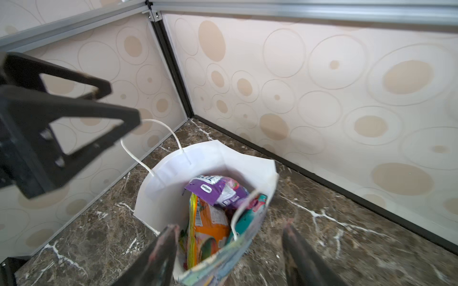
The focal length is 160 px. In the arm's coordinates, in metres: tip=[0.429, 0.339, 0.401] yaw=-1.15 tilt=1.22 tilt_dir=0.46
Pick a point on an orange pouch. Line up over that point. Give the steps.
Orange pouch: pixel (210, 228)
Going straight down, the gripper lands at: (247, 285)
Gap right in the picture ≈ -0.058 m
Gap up in the picture ≈ 0.064 m
Picture right, in the arm's axes = (cos(yaw), sin(yaw)) = (cos(-1.15), sin(-1.15)) = (0.408, -0.913)
Picture up, in the arm's axes = (-sin(yaw), cos(yaw)) = (0.913, 0.408)
Move = gap right × picture right + gap up × picture up = -0.058 × (0.408, -0.913) + 0.064 × (0.913, 0.408) = (0.035, 0.079) m
New position = tip + move = (0.429, 0.339) + (0.035, 0.079) = (0.464, 0.418) m
Distance to move = √(0.035² + 0.079²) = 0.086 m
Already lined up (within 0.02 m)? 0.086 ≥ 0.02, so no
